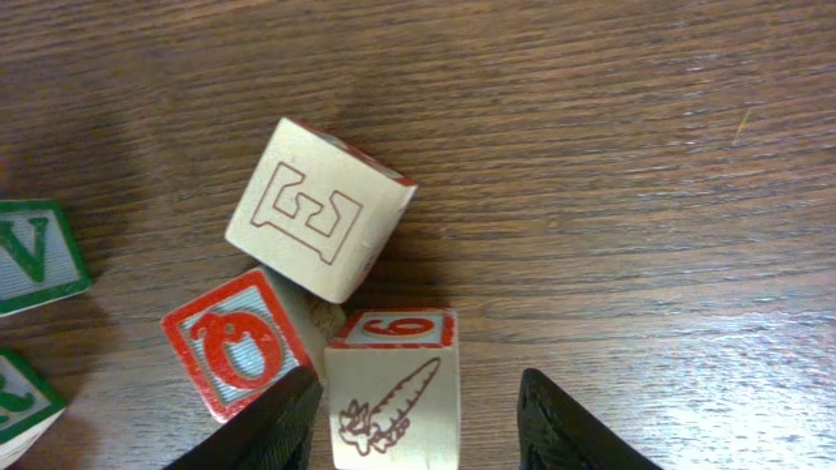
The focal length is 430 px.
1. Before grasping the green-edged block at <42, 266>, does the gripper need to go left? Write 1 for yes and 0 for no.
1
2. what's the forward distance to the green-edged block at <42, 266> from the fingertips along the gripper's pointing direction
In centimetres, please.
That'd be 3.3 cm.
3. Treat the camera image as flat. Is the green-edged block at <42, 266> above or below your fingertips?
The green-edged block at <42, 266> appears above the fingertips in the camera image.
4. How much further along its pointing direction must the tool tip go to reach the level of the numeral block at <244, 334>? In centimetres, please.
About 0.6 cm, forward only.
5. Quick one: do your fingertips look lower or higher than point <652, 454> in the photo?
The fingertips are higher in the photo.
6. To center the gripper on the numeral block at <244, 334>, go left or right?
The answer is left.
